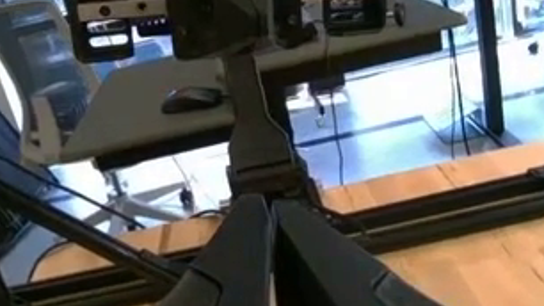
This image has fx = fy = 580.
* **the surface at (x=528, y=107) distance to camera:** 2.97 meters
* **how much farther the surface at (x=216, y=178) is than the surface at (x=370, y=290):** 2.75 meters
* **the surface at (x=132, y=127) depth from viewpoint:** 1.10 meters
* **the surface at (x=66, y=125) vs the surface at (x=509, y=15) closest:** the surface at (x=66, y=125)
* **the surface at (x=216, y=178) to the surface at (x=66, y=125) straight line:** 0.84 meters
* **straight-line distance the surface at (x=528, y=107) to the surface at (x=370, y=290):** 3.17 meters
